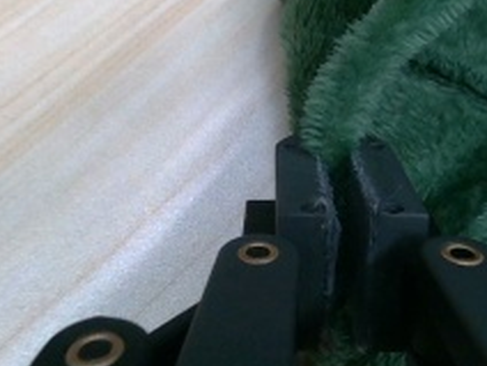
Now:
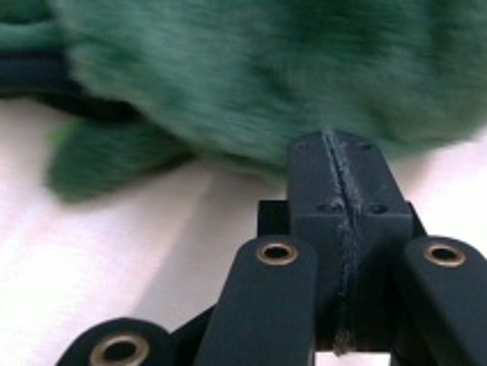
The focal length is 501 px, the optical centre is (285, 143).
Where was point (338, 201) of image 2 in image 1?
on the gripper
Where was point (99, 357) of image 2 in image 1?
on the gripper
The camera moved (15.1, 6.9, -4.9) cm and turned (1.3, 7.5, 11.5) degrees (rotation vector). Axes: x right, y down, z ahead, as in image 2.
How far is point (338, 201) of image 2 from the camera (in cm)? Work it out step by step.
Match in image 1: it moves with the camera, so can't triangulate
Depth ≈ 8.0 cm
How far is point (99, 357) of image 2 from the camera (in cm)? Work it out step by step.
Match in image 1: it moves with the camera, so can't triangulate
Depth ≈ 5.5 cm
